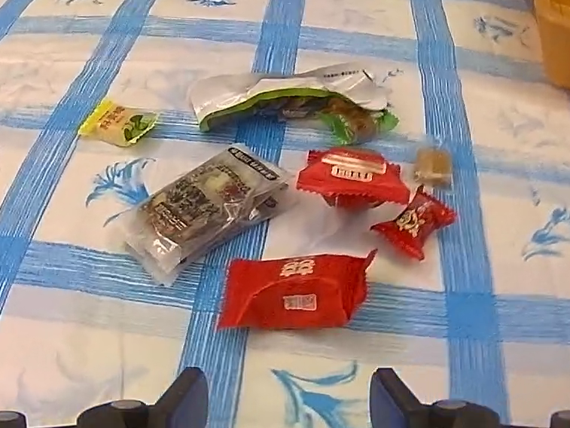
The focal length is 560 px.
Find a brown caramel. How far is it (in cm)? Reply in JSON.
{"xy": [431, 162], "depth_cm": 31.1}
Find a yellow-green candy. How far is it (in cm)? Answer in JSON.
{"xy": [119, 121], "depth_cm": 31.6}
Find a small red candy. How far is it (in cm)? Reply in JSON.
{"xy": [413, 222], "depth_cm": 27.1}
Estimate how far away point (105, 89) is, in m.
0.354
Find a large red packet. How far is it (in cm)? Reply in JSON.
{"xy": [296, 288], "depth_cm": 23.5}
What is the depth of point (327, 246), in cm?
28.2
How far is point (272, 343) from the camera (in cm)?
24.7
